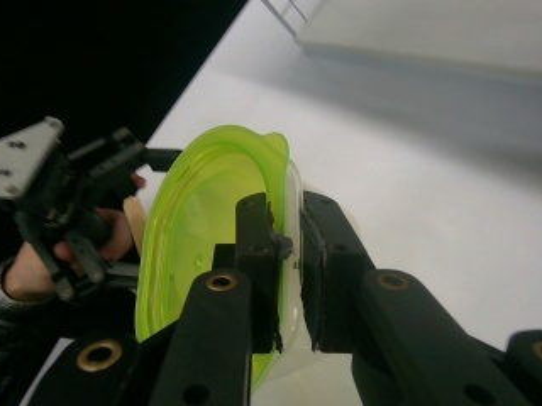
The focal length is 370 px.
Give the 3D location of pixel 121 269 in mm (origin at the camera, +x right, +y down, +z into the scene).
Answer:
(-105, 47, 253)

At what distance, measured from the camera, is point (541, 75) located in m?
0.17

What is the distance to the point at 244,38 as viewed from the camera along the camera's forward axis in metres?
0.43

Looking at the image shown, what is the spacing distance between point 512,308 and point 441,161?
8.1cm

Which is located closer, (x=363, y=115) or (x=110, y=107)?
(x=363, y=115)

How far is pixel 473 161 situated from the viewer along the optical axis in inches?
7.48

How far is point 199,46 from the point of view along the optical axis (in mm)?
1086

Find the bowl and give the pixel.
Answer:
(199, 210)

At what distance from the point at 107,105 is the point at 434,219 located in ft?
3.52

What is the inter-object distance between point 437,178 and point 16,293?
1.189ft

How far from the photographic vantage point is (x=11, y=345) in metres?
0.37

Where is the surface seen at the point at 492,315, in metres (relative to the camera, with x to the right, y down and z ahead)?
(0.092, 0.047, 0.157)

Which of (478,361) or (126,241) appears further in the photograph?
(126,241)

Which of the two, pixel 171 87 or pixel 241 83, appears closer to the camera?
pixel 241 83

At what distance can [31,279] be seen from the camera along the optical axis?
1.041 ft

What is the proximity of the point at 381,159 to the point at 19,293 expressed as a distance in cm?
33.5

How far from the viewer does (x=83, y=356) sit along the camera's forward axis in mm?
55

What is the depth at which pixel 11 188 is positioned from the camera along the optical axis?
8.67 inches
